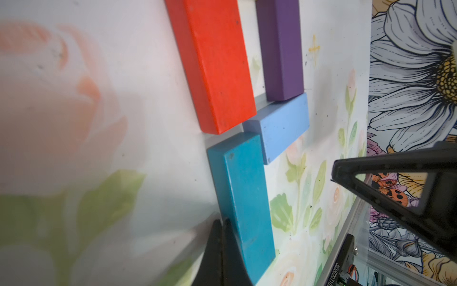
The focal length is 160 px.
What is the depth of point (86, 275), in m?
0.060
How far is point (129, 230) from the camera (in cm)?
6.8
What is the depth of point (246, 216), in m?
0.094
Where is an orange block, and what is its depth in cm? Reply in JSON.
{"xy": [205, 21], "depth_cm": 6.4}
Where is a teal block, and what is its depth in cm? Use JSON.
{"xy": [235, 157], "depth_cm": 8.4}
